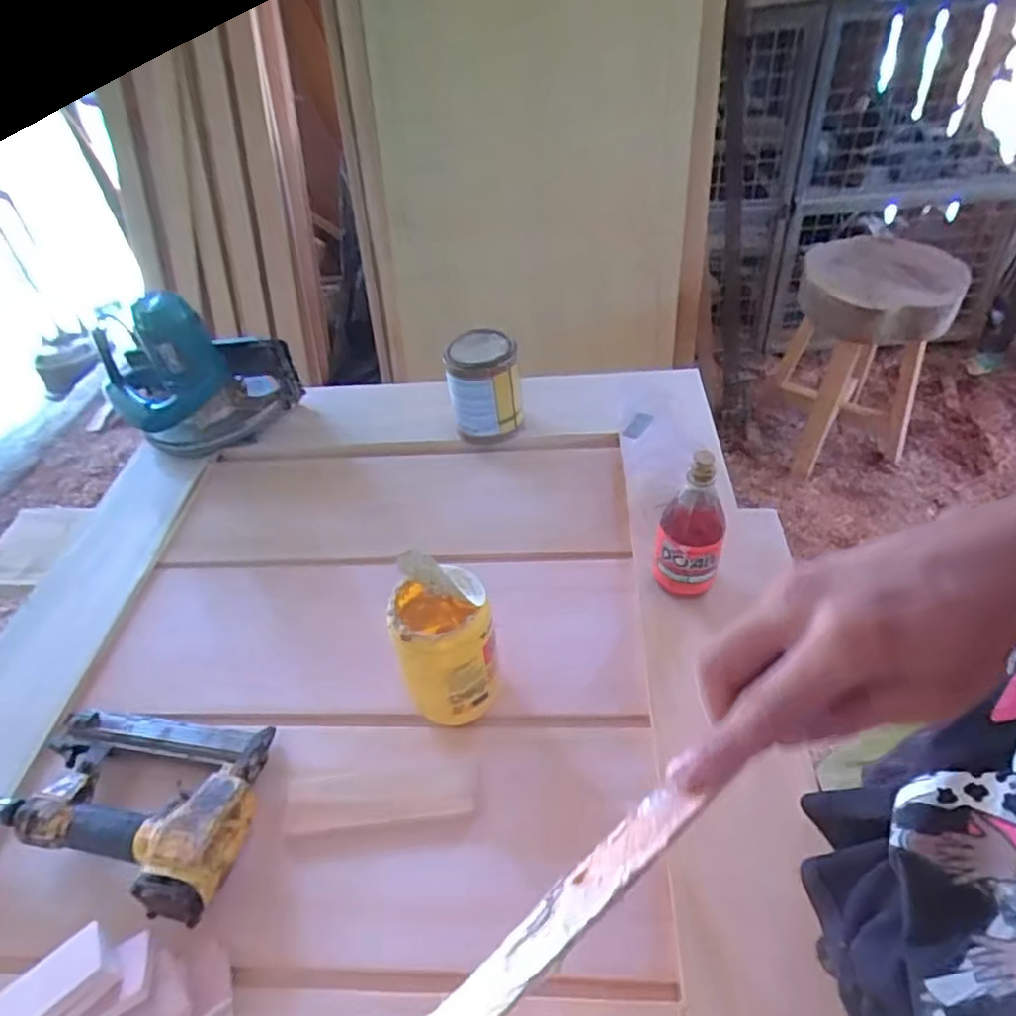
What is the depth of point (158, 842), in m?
0.568
